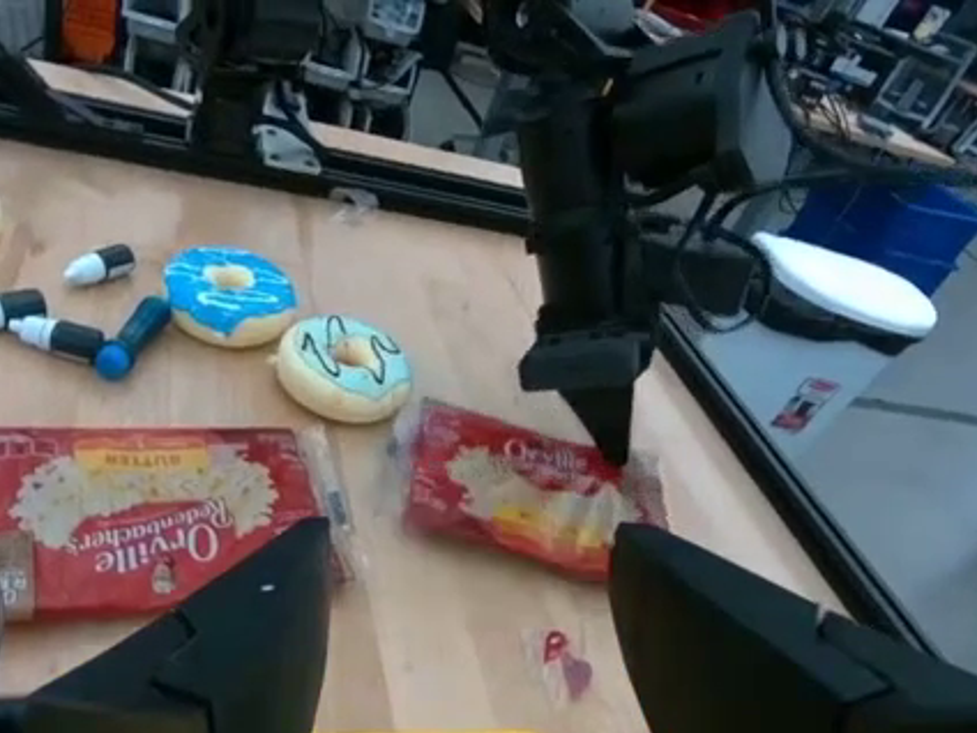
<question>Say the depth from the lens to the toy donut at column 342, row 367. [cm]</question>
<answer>43</answer>
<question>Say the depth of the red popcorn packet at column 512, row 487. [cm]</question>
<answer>41</answer>
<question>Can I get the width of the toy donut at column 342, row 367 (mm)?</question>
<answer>81</answer>
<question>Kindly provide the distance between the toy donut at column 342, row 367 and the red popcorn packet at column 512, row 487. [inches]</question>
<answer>5</answer>
